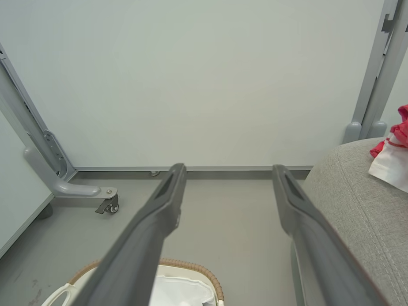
Input: is the surface at [400, 238] behind the seat at [362, 224] depth-wise
Output: Nope
Input: Depth estimate for the surface at [166, 42], please. Answer in centimetres.
Output: Its depth is about 54.0 cm.
Input: which is nearer, the surface at [137, 180] or the surface at [275, 248]
Output: Looks like the surface at [275, 248].
Input: What is the distance between the camera and the surface at [264, 298], in centimetres?
Output: I'd estimate 46.8 cm.
Input: Please tell me the depth of the surface at [273, 130] as seen from the camera. Answer in centimetres.
Output: 63.4 cm, roughly.
Input: Let me know the depth of the surface at [99, 7]. Answer in centimetres.
Output: 51.4 cm, roughly.
Input: Measure how far the seat at [362, 224] and the surface at [137, 180] are from each other. Answer in centimetres.
Output: Close to 77.0 cm.
